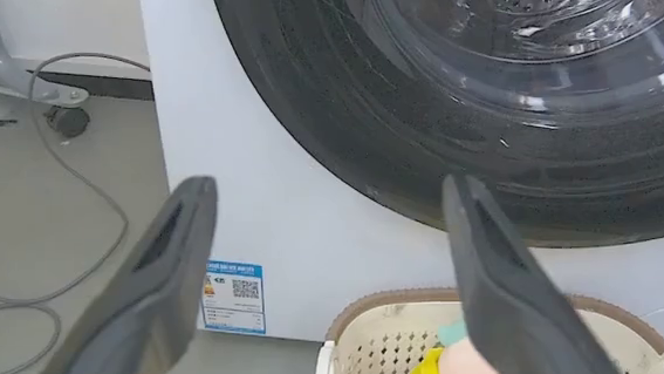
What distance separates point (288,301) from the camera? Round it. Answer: Around 60 centimeters.
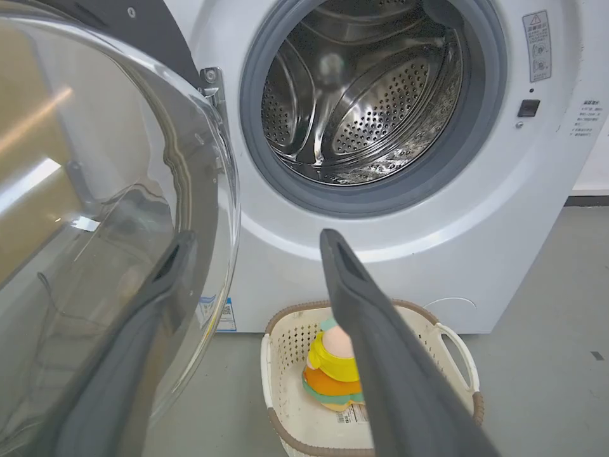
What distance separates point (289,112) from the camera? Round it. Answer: Around 79 centimeters.
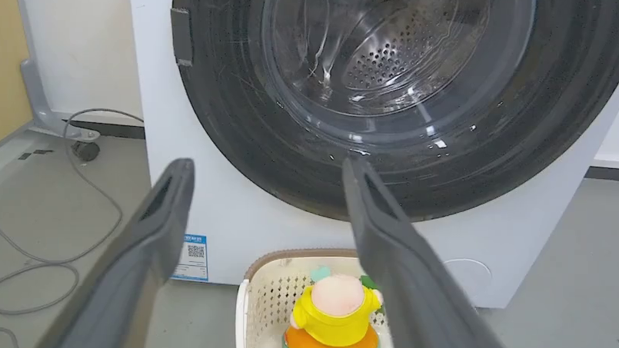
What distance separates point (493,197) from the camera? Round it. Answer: Around 52 centimeters.
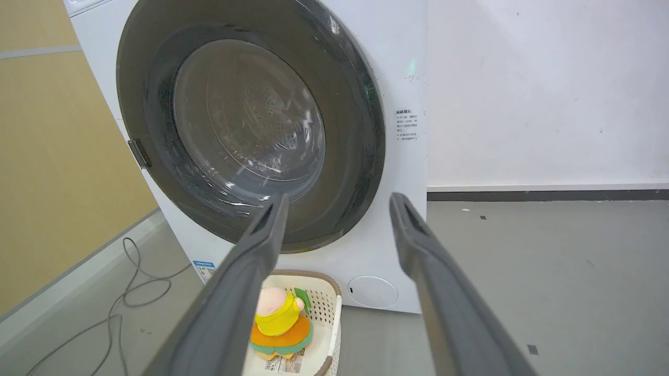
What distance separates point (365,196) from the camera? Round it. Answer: Around 42 centimeters.
